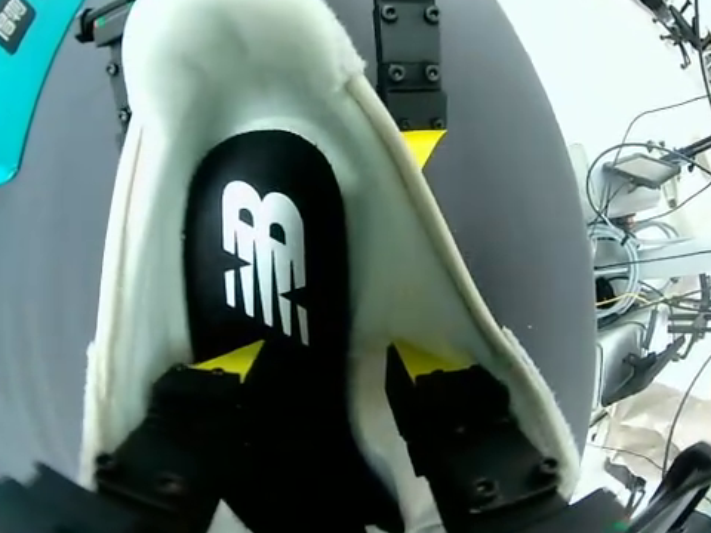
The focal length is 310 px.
So which is further, the spot at (153, 299) or the black insole at (267, 258)? The black insole at (267, 258).
What is the distance between the camera and the spot at (505, 310) in centimetres? Approx. 15.1 centimeters.
how far away is the spot at (97, 271) from the camera in this shot
In centimetres, please. Approx. 13.3 centimeters.
which is nearer, the spot at (339, 42) or the spot at (593, 273) The spot at (339, 42).
